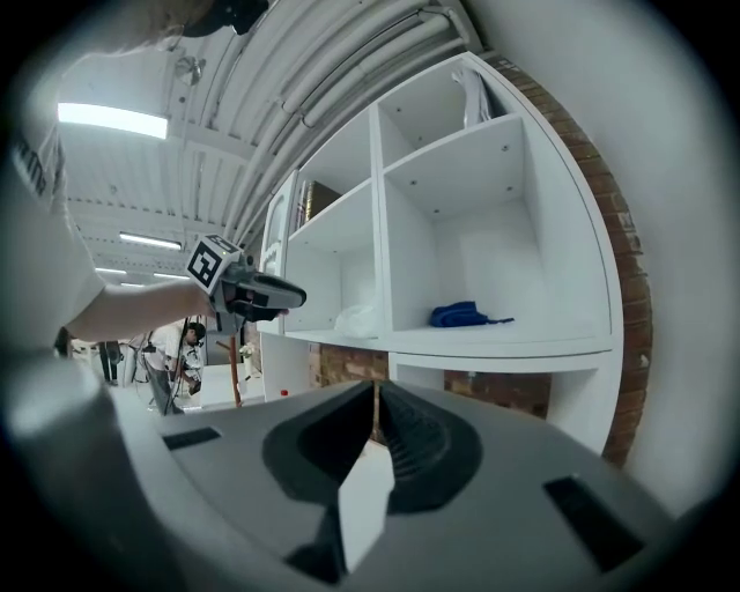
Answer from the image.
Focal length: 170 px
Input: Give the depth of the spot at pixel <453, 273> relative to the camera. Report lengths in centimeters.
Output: 42.8
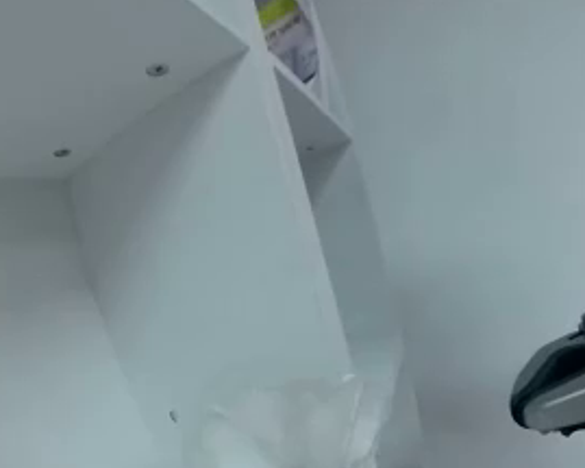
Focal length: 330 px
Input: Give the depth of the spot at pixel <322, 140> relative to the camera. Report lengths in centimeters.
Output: 45.7
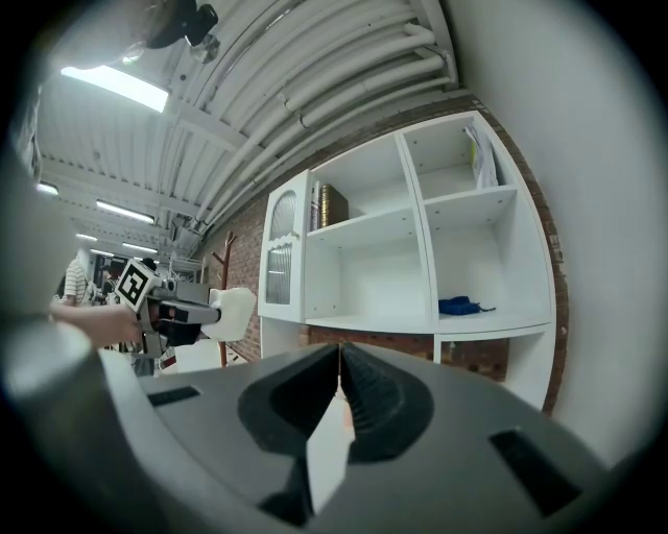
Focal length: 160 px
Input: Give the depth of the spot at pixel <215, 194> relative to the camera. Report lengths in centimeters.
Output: 156.5
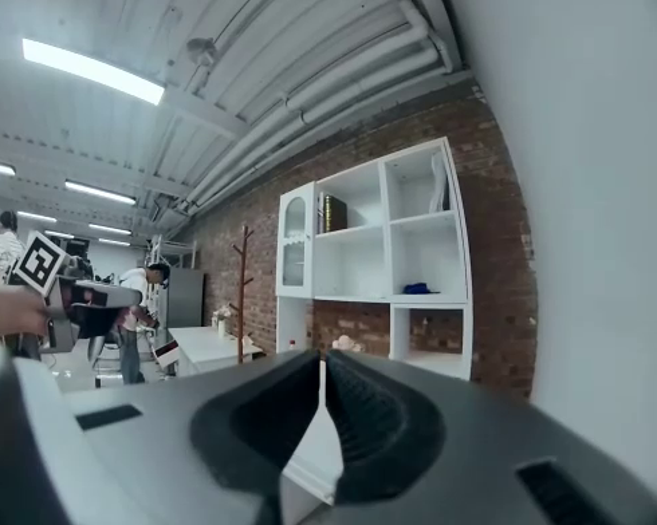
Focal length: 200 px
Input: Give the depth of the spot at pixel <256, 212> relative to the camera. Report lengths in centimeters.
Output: 206.8
